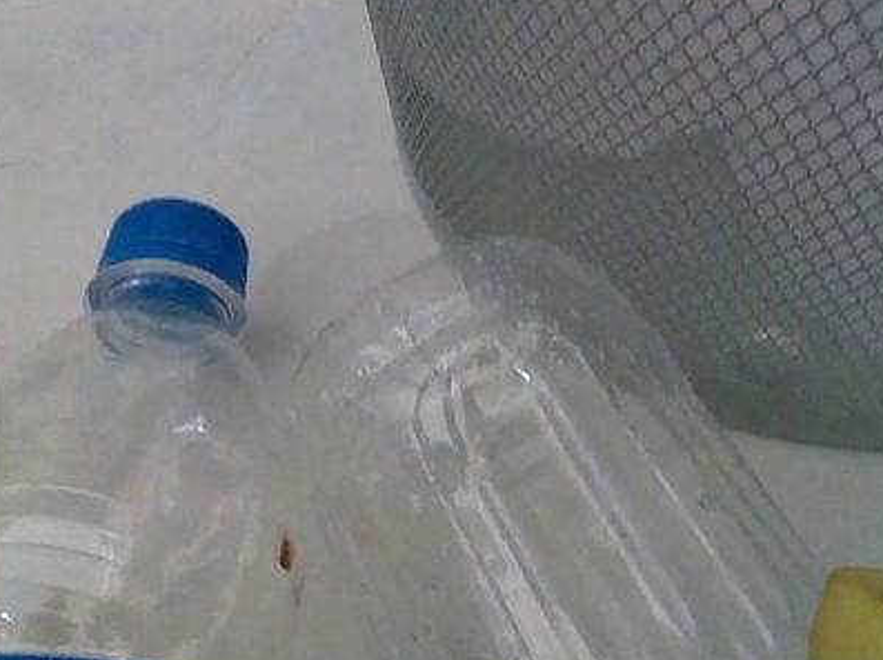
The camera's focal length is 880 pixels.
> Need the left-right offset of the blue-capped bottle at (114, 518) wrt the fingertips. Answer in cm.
4.0 centimetres to the left
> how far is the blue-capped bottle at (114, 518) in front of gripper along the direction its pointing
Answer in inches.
~1.2 inches
